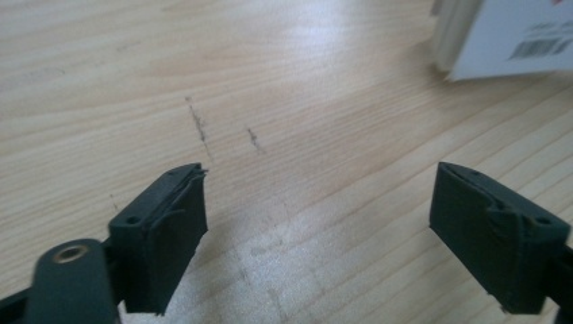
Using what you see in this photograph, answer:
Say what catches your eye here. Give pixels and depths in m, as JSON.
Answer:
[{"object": "book", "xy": [512, 37], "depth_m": 0.134}]

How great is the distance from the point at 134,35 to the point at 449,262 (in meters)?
0.201

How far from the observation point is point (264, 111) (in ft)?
0.478

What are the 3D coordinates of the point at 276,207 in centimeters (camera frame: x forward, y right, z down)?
(12.0, -0.4, 1.8)

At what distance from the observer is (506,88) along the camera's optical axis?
15.9 cm

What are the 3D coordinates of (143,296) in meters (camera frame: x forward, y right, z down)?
(0.065, -0.032, 0.030)

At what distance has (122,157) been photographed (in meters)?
0.131

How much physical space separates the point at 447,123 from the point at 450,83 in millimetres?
31

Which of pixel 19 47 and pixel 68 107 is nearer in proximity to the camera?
pixel 68 107

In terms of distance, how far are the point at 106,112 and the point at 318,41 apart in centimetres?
12.2

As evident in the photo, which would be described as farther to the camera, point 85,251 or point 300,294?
point 300,294

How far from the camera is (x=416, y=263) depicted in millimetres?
109

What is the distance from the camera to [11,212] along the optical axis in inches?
4.60

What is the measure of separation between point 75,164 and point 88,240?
0.085 meters

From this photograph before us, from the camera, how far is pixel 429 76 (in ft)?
0.532

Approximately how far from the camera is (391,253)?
0.365ft

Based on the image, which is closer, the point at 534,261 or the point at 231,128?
the point at 534,261

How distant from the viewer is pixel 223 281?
0.105 metres
